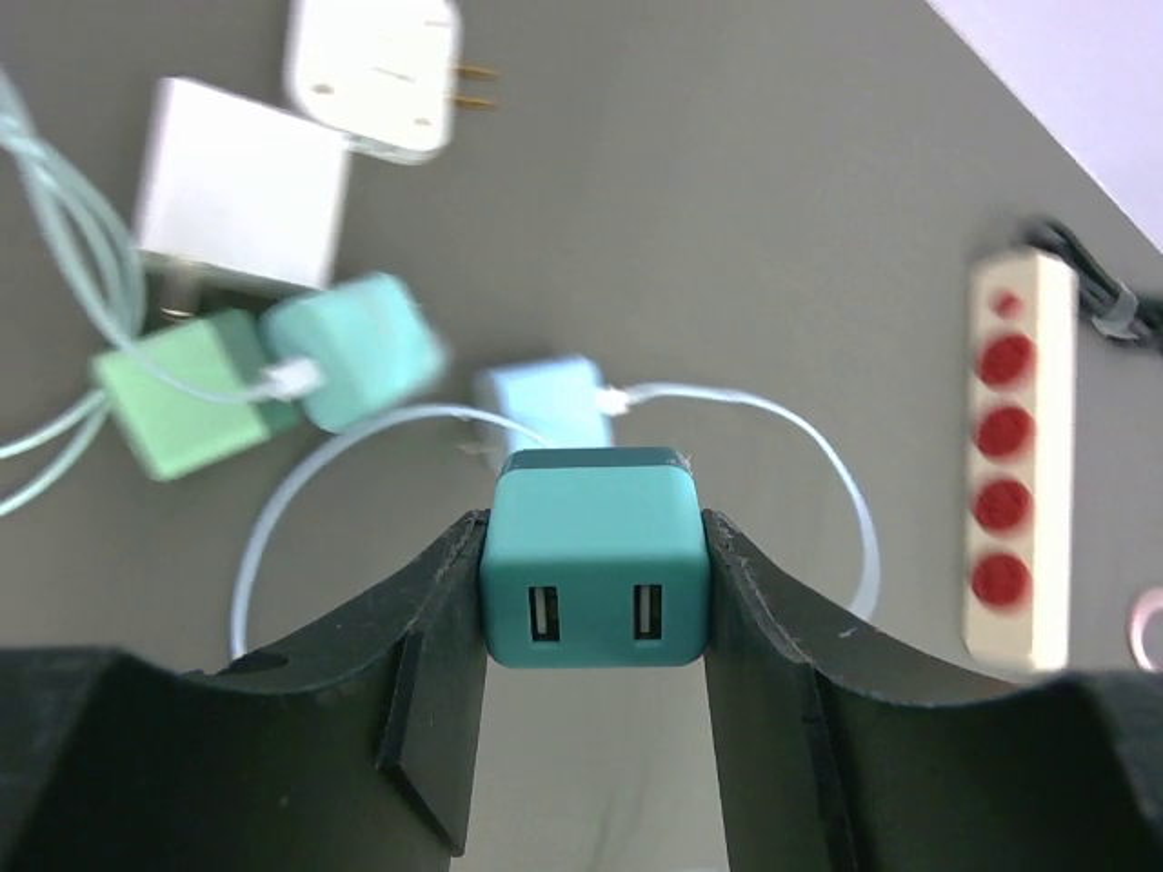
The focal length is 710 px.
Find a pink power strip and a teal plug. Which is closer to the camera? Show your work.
Pink power strip: at (1023, 295), depth ≈ 43.0 cm
Teal plug: at (595, 564), depth ≈ 12.0 cm
Depths: 12.0 < 43.0
Closer: teal plug
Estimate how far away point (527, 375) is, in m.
0.271
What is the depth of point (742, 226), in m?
0.360
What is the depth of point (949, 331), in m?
0.444
